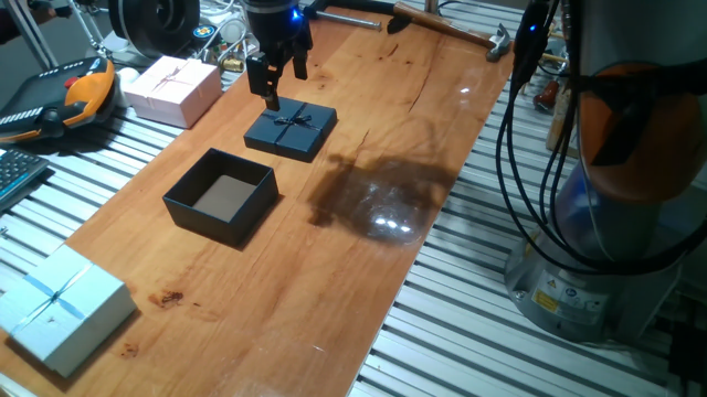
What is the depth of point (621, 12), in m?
0.458
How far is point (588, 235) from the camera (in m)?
0.661
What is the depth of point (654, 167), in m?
0.486
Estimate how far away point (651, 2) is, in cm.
44.3
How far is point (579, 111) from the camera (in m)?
0.517
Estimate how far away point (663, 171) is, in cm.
48.6
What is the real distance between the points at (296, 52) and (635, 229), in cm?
54.7
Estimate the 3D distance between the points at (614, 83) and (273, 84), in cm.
47.5
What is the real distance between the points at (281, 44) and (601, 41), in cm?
45.0
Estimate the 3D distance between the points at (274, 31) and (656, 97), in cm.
48.6
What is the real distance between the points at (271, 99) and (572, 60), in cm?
44.4
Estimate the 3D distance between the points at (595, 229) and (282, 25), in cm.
50.6
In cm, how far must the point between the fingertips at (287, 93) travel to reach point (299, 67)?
4.9
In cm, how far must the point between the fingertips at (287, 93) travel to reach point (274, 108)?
5.1
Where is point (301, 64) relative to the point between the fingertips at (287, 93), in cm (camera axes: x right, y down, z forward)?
2.2, -4.8, 0.1
